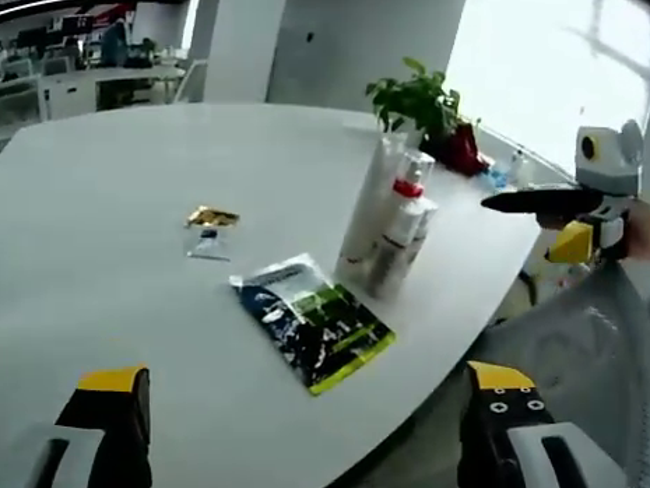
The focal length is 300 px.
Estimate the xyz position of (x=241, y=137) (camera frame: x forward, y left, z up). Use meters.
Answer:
(0.738, 0.224, 0.286)

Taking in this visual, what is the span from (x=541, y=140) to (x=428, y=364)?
92.46 inches

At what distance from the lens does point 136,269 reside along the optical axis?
292mm

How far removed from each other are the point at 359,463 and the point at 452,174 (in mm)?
984

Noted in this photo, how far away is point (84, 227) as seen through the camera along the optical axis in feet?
1.036

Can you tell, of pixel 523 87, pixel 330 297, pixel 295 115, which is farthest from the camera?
pixel 523 87

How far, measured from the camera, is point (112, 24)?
2.325m

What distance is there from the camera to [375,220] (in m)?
0.322

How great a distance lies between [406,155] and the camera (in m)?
0.319

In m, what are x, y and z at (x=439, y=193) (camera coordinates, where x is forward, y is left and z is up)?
(0.751, -0.311, 0.133)

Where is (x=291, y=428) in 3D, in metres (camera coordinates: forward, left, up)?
(0.205, 0.025, -0.150)

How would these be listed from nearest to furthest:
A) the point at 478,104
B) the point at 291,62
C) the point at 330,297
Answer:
the point at 330,297, the point at 478,104, the point at 291,62

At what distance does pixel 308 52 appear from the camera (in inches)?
117.74

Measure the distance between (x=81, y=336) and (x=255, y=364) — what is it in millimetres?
175

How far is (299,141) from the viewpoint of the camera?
0.811m

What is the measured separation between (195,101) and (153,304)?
2.870 m

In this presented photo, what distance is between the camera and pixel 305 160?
0.699 meters

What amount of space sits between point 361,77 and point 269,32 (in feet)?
3.513

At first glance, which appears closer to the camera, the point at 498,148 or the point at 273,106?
the point at 273,106

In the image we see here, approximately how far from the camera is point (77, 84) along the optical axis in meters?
1.320

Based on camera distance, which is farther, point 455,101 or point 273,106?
point 273,106

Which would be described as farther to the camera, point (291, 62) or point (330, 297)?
point (291, 62)

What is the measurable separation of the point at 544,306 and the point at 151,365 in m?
0.418
